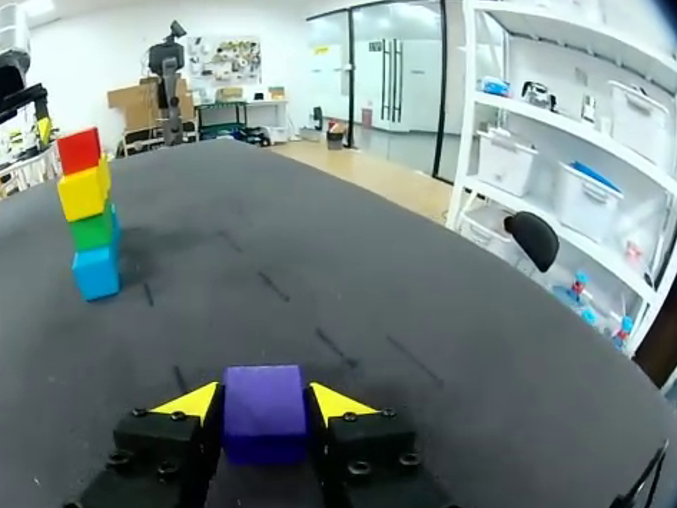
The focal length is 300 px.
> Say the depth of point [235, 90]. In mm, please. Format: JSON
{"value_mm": 3933}
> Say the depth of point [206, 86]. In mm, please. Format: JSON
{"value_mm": 3649}
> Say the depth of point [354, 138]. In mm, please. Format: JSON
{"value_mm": 4391}
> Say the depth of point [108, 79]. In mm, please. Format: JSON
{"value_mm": 2614}
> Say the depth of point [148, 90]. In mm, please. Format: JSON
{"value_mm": 2873}
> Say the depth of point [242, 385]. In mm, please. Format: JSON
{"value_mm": 92}
